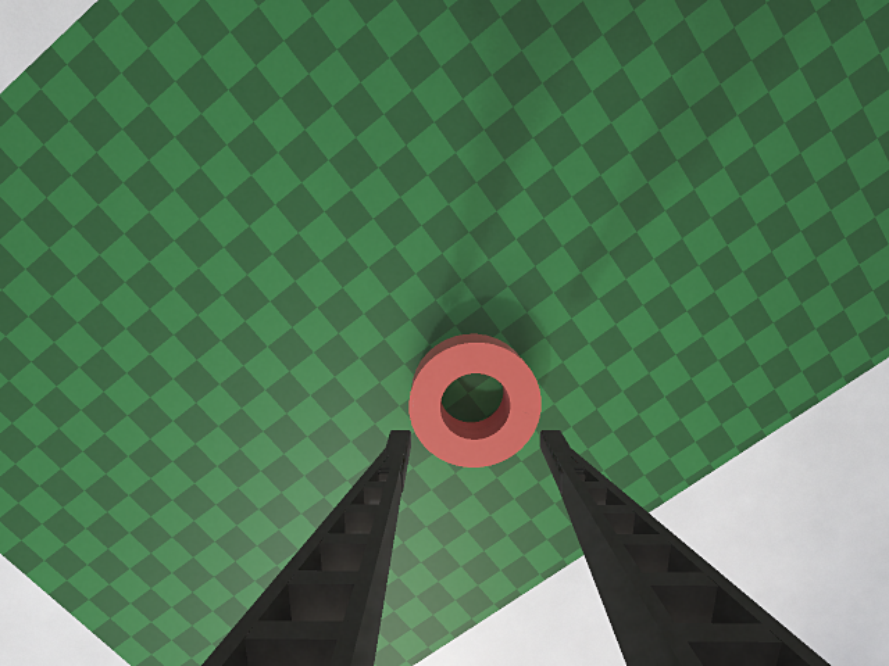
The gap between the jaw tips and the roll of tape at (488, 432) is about 4 centimeters.
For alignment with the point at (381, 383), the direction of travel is left.
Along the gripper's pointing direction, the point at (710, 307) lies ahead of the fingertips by 6 centimeters.
